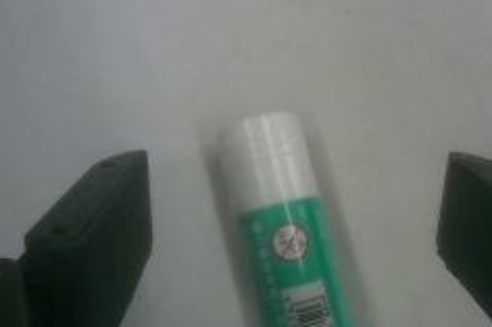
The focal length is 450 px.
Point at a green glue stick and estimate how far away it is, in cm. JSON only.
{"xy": [265, 155], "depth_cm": 12.5}
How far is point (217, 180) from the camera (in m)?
0.15
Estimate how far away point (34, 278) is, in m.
0.07
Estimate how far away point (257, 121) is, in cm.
12.7
